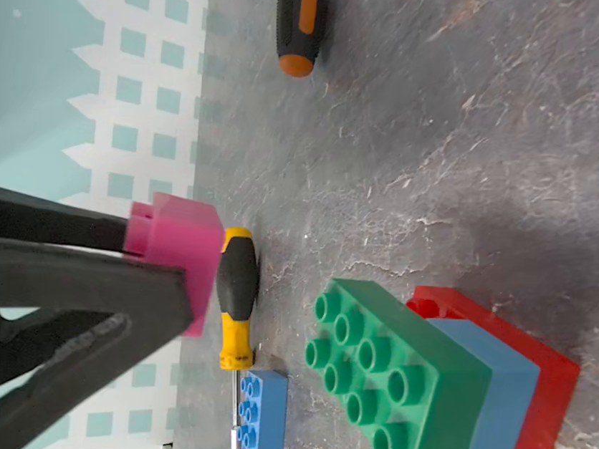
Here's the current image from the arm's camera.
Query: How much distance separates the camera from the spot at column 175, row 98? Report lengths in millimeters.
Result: The depth is 719 mm.
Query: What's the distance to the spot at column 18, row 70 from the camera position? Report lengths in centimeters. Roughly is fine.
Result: Maybe 66 cm.
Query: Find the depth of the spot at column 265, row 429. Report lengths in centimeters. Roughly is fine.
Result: Estimated at 31 cm.
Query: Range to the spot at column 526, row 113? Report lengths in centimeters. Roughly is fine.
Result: About 16 cm.
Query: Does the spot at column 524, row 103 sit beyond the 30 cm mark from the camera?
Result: no
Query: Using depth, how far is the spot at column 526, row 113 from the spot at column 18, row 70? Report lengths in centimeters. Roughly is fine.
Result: I'd say 67 cm.
